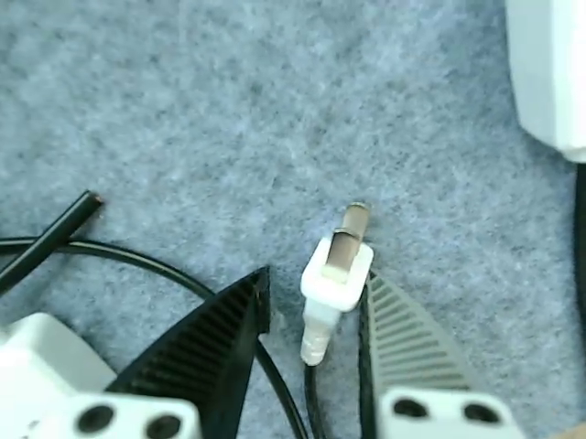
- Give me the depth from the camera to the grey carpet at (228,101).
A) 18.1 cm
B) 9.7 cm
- B)
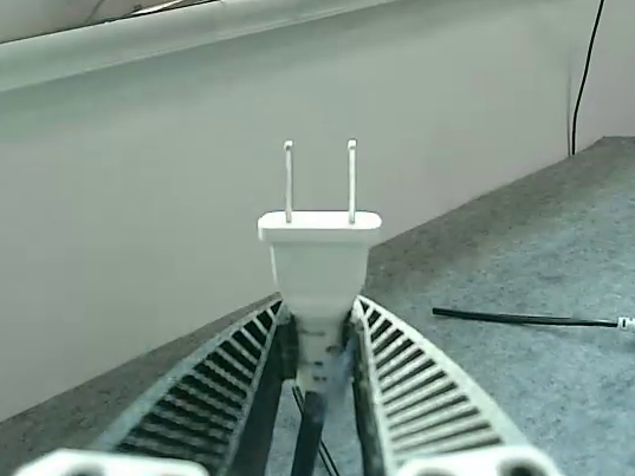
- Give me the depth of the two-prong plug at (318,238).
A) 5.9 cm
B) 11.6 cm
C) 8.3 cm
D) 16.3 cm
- B)
